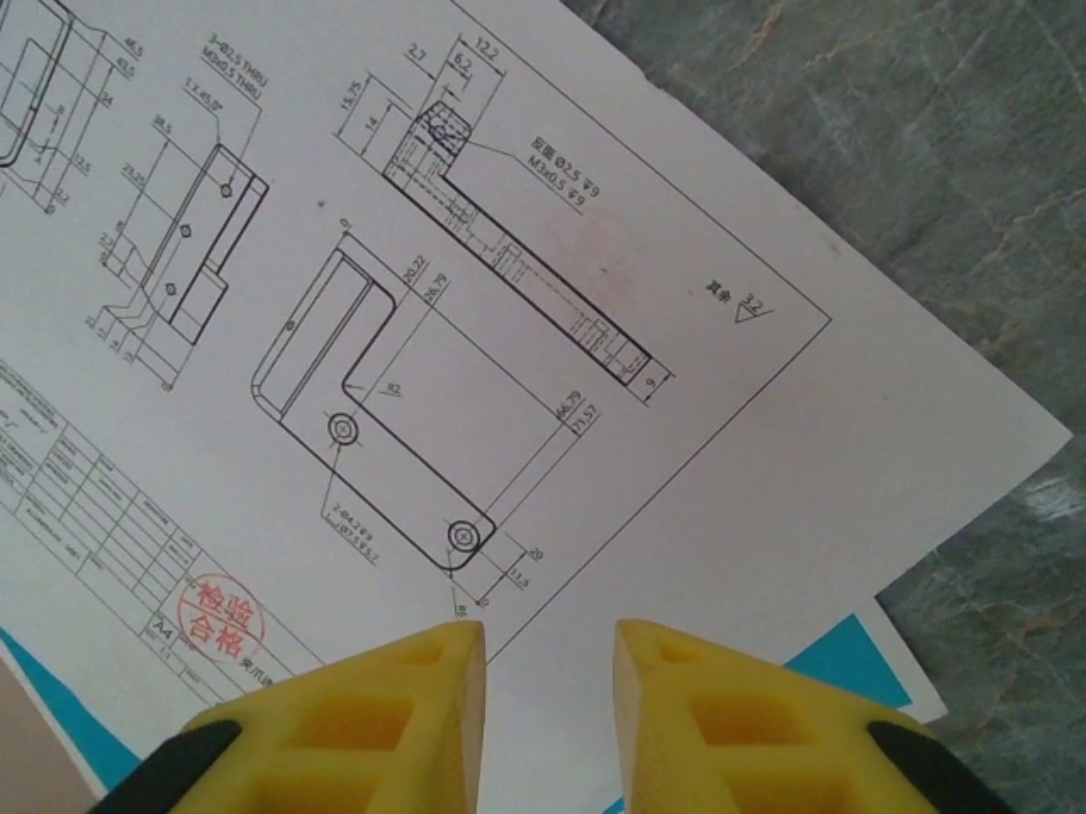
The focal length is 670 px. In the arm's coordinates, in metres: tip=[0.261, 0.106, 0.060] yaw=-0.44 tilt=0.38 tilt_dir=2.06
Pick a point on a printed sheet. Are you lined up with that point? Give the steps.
Printed sheet: at (511, 340)
Spot straight below the gripper: (619, 526)
Gap right in the image ≈ -0.023 m
Gap up in the image ≈ 0.037 m
Image right, in the arm's axes = (cos(yaw), sin(yaw)) = (cos(-0.44), sin(-0.44)) = (0.905, -0.426)
Image up, in the arm's axes = (-sin(yaw), cos(yaw)) = (0.426, 0.905)
Move = gap right × image right + gap up × image up = -0.023 × (0.905, -0.426) + 0.037 × (0.426, 0.905) = (-0.005, 0.043) m
New position = tip + move = (0.261, 0.106) + (-0.005, 0.043) = (0.256, 0.149) m
Distance to move = √((-0.005)² + 0.043²) = 0.043 m
Lined up (within 0.02 m)? 0.043 ≥ 0.02, so no
